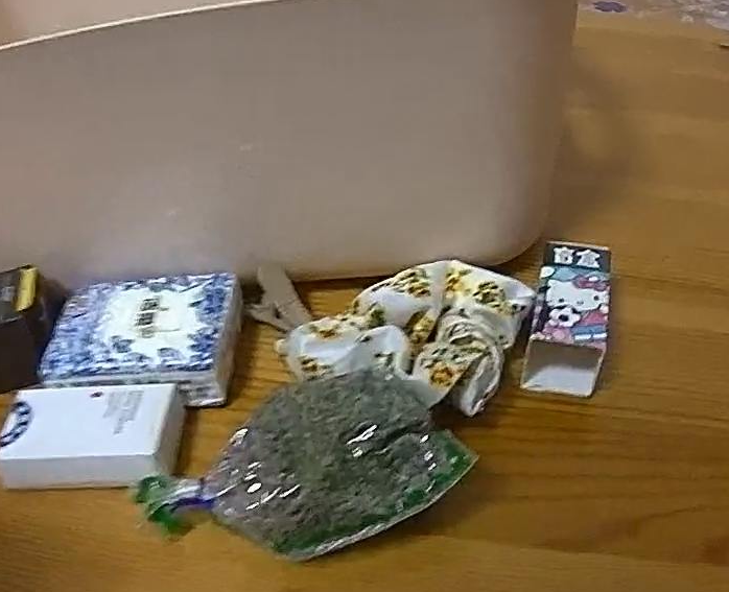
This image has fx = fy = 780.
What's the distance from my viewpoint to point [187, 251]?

The depth at point [187, 251] is 27.3 cm.

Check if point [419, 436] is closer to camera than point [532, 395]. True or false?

True

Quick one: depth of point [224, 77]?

The z-distance from the camera to point [224, 77] is 22.4 cm.

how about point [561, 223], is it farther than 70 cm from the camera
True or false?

False

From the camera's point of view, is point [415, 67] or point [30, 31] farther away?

Of point [30, 31] and point [415, 67], the more distant from the viewpoint is point [30, 31].

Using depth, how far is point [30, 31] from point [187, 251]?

The 3D distance between point [30, 31] and point [187, 251] comes to 23.1 cm.

